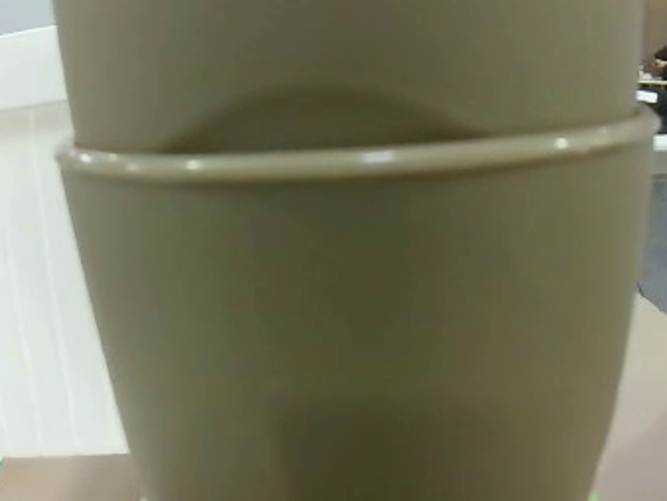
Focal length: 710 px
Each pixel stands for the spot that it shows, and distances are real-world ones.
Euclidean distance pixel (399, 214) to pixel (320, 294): 0.5 in
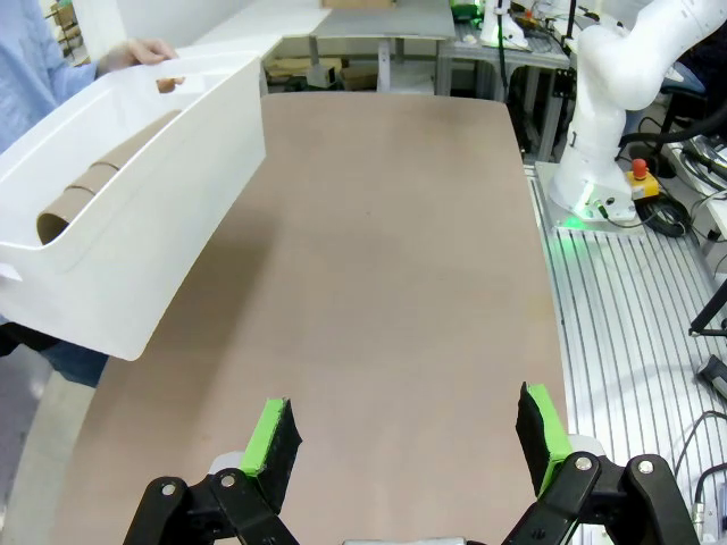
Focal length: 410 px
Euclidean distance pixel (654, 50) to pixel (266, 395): 31.4 in
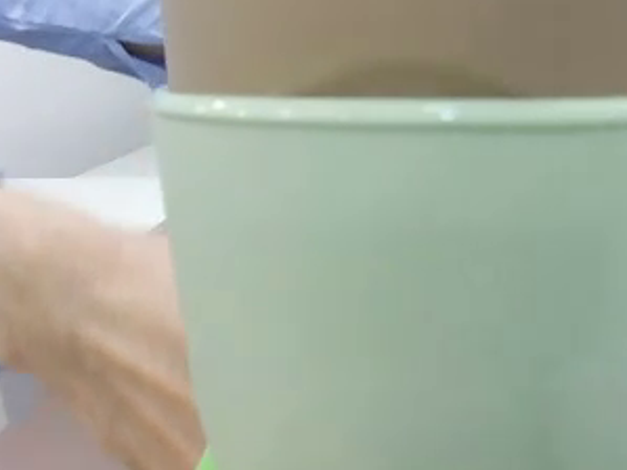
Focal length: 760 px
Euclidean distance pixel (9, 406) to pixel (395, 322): 89.7 in
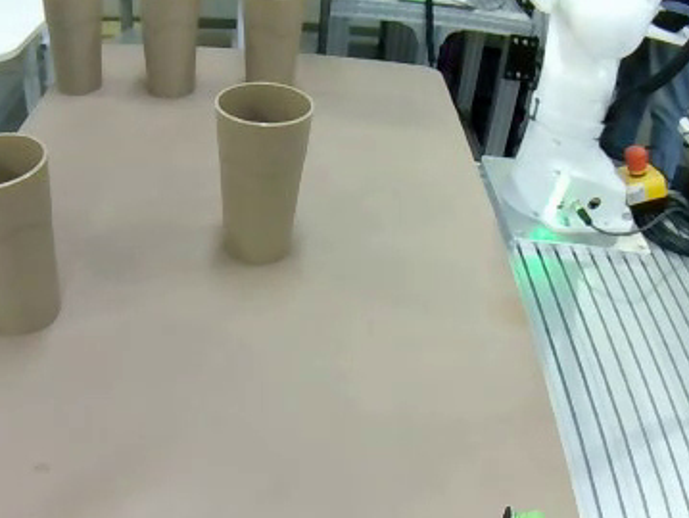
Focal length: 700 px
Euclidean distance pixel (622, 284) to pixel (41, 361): 31.7 in
